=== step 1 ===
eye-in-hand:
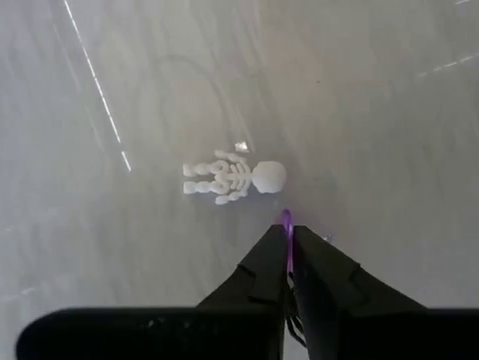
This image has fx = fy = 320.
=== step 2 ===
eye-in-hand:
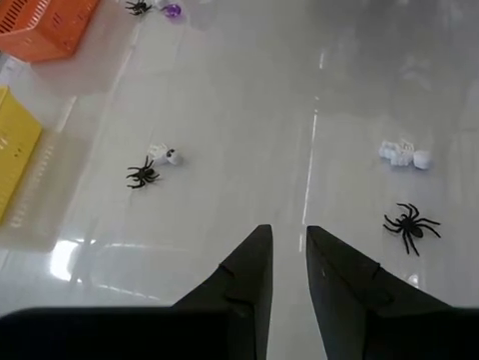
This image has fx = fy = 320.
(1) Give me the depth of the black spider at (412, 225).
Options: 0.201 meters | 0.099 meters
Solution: 0.201 meters
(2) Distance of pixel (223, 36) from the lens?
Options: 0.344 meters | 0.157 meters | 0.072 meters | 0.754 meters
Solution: 0.344 meters
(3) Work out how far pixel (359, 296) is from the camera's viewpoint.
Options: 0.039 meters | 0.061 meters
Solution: 0.061 meters
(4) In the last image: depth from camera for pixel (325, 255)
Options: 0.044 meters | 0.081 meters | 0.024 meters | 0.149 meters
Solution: 0.081 meters
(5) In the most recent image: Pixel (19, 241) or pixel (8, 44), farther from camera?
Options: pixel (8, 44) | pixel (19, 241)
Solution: pixel (8, 44)
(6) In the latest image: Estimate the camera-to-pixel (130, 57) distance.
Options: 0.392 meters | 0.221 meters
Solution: 0.392 meters
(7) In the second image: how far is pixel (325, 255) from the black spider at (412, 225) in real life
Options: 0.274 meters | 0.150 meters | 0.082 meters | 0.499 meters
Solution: 0.150 meters
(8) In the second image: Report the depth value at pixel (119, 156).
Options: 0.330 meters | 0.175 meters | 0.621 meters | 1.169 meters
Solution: 0.330 meters
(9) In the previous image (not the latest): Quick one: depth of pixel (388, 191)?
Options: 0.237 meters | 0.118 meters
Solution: 0.118 meters
